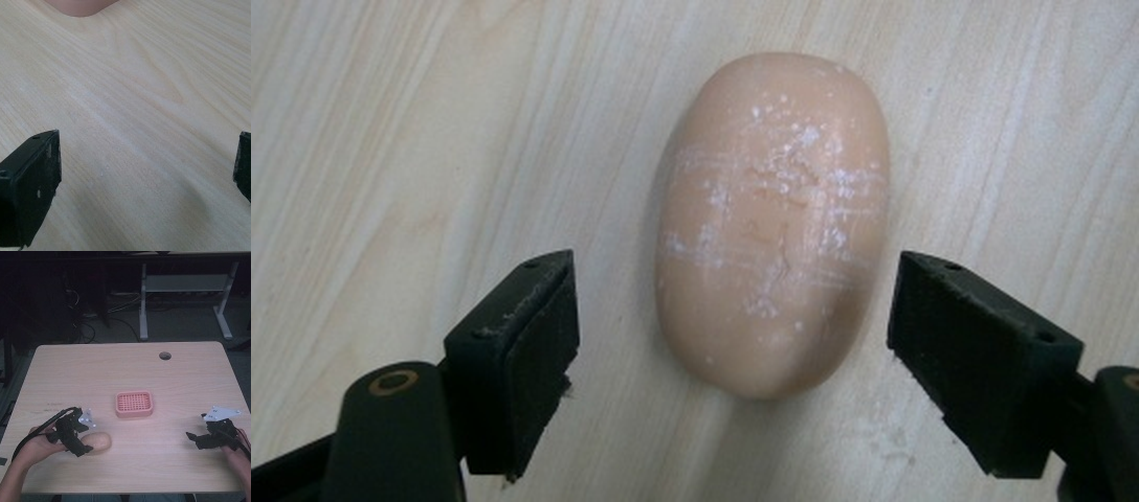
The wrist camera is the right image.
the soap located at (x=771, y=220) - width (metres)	0.06
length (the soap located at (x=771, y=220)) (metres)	0.09
